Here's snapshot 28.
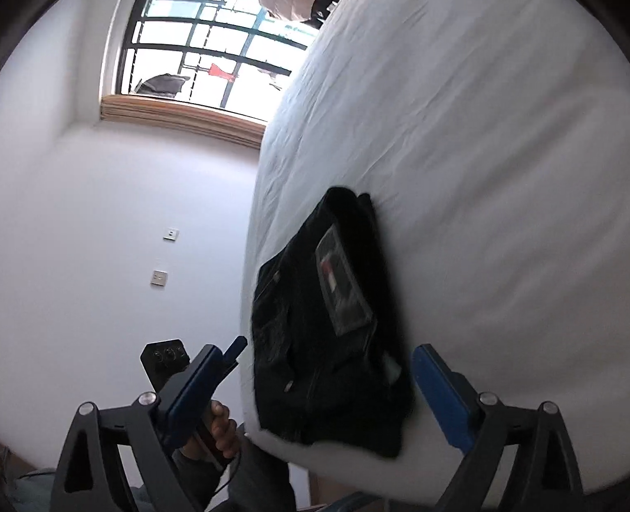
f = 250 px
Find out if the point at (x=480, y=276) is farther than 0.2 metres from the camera Nope
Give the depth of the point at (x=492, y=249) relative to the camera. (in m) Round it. Around 0.13 metres
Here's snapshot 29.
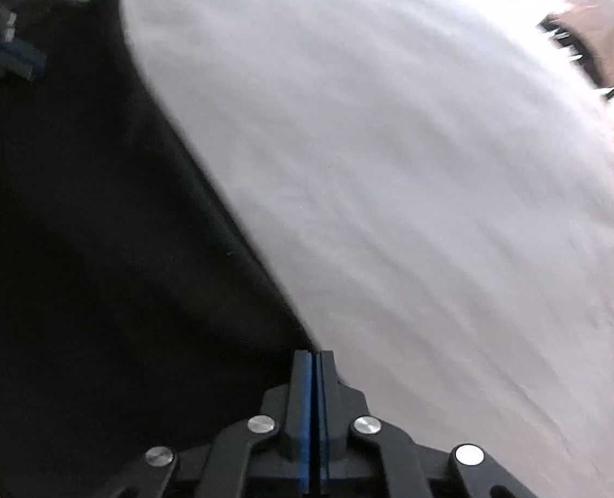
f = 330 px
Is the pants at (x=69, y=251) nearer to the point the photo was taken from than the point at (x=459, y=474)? Nope
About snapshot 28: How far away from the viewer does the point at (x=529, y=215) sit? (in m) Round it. Around 0.11 metres
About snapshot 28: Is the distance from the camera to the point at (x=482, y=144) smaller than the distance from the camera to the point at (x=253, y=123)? Yep
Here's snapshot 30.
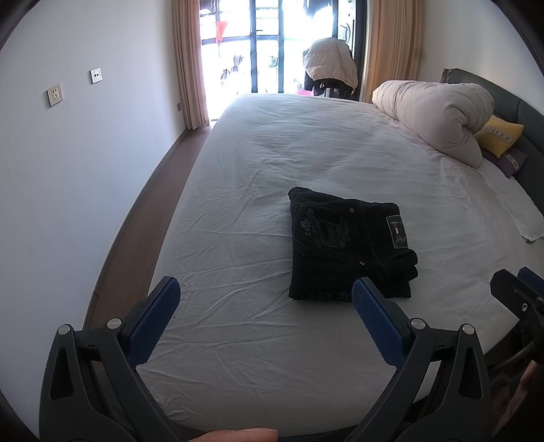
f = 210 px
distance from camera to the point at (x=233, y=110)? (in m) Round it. Around 1.08 metres
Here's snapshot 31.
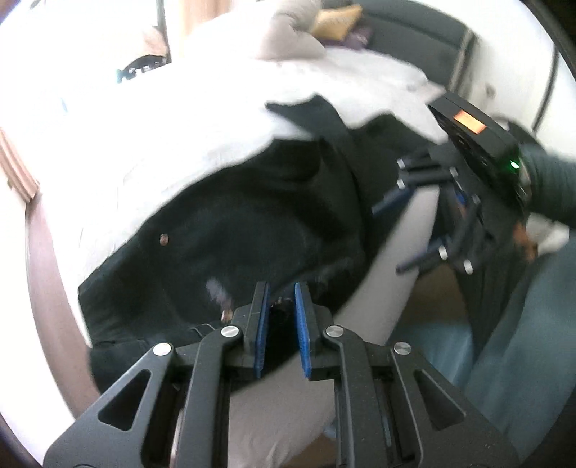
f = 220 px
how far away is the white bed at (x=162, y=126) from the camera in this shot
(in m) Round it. Around 0.46 metres
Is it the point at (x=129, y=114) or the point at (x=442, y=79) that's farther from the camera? The point at (x=442, y=79)
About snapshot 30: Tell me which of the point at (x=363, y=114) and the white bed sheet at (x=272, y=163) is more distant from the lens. The point at (x=363, y=114)
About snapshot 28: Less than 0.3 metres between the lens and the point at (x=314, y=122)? Nope
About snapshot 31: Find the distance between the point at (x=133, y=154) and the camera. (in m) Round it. Around 0.39 metres
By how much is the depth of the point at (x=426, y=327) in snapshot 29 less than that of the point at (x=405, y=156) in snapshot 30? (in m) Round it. 0.56 metres
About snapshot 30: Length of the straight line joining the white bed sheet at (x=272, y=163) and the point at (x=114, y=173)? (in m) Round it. Around 1.22 metres
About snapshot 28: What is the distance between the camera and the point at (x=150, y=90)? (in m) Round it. Around 2.21 metres
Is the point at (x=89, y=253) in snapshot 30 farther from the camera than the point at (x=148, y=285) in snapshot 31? Yep
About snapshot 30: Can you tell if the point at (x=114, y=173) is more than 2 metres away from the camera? Nope
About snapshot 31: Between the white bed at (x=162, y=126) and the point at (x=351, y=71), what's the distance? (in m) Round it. Around 1.03 metres
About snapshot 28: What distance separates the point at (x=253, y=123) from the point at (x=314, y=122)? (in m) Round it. Around 2.14 metres
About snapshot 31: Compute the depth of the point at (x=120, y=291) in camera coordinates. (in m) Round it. Around 0.18 metres
